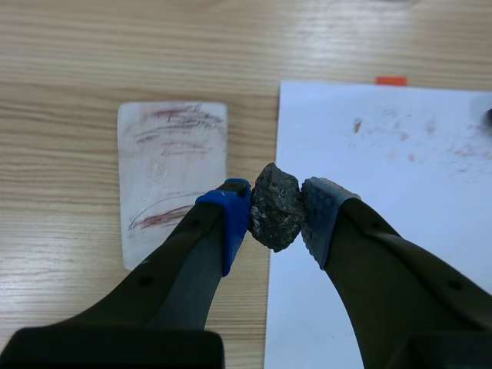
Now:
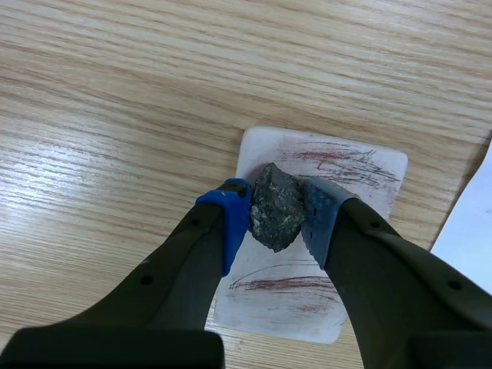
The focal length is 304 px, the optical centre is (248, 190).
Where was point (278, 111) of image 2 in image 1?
[143, 96]
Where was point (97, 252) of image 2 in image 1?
[27, 232]
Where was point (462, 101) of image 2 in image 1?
[255, 71]
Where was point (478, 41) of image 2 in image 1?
[250, 36]
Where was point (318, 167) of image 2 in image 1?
[170, 121]
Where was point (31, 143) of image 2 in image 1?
out of view
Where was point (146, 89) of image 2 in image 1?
[54, 96]
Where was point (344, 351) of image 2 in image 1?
[245, 287]
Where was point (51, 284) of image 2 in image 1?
out of view
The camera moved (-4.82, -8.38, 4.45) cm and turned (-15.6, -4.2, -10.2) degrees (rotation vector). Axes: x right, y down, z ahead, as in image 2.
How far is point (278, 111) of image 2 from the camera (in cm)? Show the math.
Match in image 1: (143, 96)
Lens distortion: small
Without the rotation = (143, 96) rotated by (15.6, 4.2, 10.2) degrees = (183, -20)
Disparity in y = -20 - 111 = -131 px
Pixels from centre = -20 - 190 = -210 px
Depth = (focal length * move down - pixels from centre * move ahead) / disparity = (304 * (-8.38) - (-210) * 4.45) / (-131) = (-2547.52 - (-934.5)) / (-131) = -1613.02 / (-131) = 12.3 cm
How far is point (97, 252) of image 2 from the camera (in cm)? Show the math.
Match in image 1: (27, 232)
Lens distortion: small
Without the rotation = (27, 232) rotated by (15.6, 4.2, 10.2) degrees = (60, 112)
Disparity in y = 112 - 252 = -140 px
Pixels from centre = 112 - 190 = -78 px
Depth = (focal length * move down - pixels from centre * move ahead) / disparity = (304 * (-8.38) - (-78) * 4.45) / (-140) = (-2547.52 - (-347.1)) / (-140) = -2200.42 / (-140) = 15.7 cm
